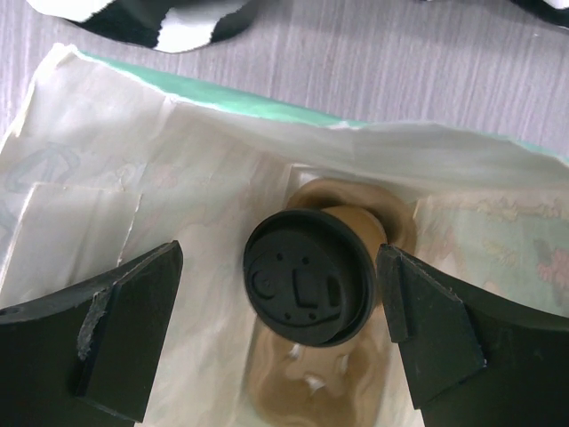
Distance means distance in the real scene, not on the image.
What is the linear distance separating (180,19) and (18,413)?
28.0 centimetres

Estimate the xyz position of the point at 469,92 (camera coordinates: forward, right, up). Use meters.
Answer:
(0.342, 0.183, 0.119)

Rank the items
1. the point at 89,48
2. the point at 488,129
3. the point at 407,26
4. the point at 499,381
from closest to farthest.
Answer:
the point at 499,381 < the point at 89,48 < the point at 407,26 < the point at 488,129

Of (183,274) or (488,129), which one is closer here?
(183,274)

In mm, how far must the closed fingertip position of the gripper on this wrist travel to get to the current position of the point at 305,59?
226

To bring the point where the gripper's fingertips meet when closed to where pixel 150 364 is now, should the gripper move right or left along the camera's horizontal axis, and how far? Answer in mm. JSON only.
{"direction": "left", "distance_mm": 44}

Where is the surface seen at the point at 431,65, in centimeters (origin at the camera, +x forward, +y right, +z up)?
(33.1, 14.0, 14.2)

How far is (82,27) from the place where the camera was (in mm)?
266

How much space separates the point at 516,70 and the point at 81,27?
15.70 inches

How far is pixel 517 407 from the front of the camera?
0.07m

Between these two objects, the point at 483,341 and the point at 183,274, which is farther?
the point at 183,274

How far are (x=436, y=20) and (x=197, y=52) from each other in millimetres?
223

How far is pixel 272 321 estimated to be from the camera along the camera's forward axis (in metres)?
0.19

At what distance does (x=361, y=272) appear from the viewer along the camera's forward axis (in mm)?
169

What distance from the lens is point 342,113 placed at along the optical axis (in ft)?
1.07

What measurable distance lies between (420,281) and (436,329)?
0.054 feet

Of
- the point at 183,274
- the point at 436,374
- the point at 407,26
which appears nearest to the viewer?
the point at 436,374

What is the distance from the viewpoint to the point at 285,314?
0.18 m

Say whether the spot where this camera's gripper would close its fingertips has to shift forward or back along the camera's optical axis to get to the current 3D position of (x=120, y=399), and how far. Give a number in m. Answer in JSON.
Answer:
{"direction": "back", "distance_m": 0.051}

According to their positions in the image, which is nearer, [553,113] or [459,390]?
[459,390]

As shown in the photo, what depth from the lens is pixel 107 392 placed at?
91 millimetres

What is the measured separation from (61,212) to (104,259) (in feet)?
0.07

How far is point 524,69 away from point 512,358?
15.20 inches

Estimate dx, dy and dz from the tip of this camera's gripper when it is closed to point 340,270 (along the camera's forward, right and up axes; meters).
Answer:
(0.015, 0.028, -0.009)

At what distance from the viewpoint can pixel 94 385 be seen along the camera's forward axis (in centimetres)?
8.4

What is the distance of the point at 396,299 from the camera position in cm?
13.1

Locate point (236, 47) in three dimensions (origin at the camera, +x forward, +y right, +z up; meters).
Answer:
(0.300, -0.042, 0.144)
